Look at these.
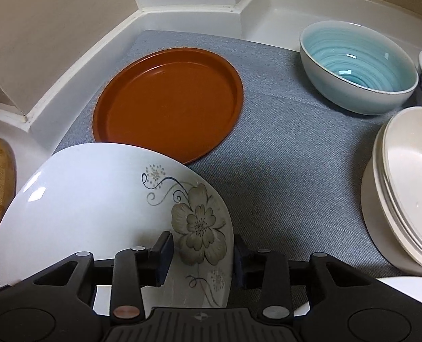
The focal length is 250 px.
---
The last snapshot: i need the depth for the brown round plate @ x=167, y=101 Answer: 24.9 centimetres.
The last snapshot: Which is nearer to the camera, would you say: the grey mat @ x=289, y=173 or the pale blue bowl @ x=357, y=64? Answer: The grey mat.
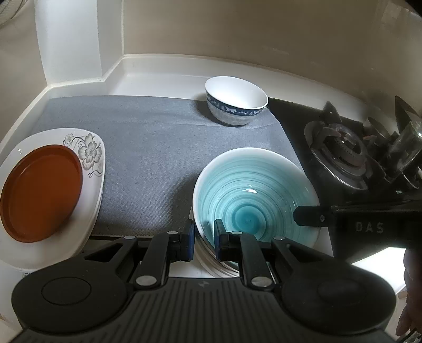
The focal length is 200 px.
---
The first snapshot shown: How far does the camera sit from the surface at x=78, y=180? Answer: 18.2 centimetres.
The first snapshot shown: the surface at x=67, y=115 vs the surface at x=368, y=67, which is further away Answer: The surface at x=67, y=115.
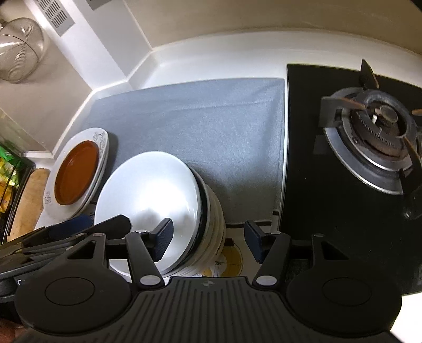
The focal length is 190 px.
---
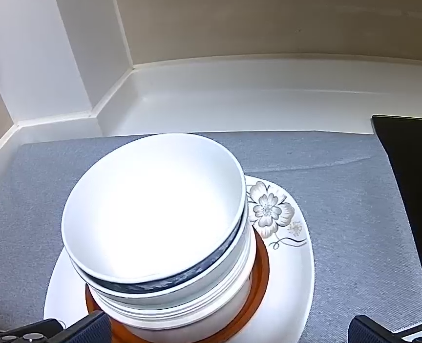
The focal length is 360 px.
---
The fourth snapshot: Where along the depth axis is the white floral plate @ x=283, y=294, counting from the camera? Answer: 24.2 centimetres.
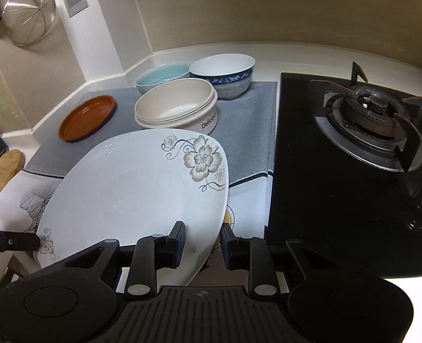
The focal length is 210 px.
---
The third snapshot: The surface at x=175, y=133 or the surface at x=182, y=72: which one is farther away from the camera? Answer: The surface at x=182, y=72.
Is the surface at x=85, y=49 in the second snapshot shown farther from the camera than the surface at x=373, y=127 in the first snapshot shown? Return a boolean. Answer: True
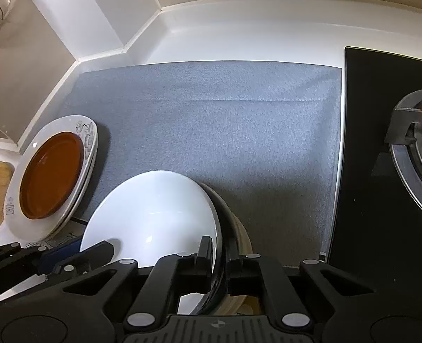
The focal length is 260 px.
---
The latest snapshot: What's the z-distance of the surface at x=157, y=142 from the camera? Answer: 34.6 centimetres.
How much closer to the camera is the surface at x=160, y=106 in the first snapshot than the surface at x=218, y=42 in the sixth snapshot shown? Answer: 19.0 centimetres.
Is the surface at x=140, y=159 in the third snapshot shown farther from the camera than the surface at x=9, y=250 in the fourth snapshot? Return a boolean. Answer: False
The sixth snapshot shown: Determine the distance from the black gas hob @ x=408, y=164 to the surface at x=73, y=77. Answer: 59.7 centimetres.
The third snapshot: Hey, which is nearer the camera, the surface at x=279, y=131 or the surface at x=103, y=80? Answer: The surface at x=279, y=131.
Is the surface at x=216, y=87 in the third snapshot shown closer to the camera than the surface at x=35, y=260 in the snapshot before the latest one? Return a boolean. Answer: False
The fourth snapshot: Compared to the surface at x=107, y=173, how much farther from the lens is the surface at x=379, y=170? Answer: 11.9 centimetres.
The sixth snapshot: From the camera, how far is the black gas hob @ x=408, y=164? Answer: 22.3 centimetres.
